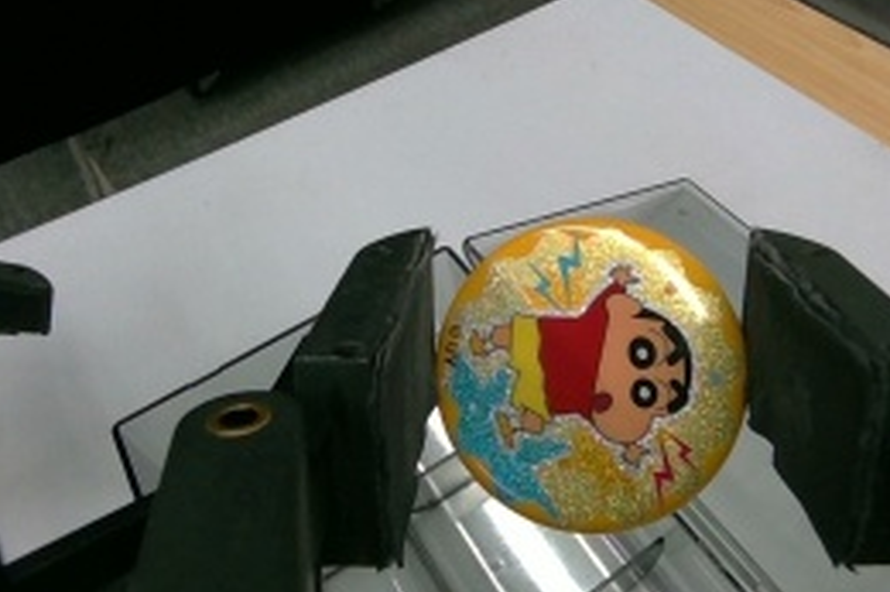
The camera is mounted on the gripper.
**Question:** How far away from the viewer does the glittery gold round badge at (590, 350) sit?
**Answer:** Roughly 8.6cm from the viewpoint.

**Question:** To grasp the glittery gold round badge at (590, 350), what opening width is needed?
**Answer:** Somewhere near 3.6cm.

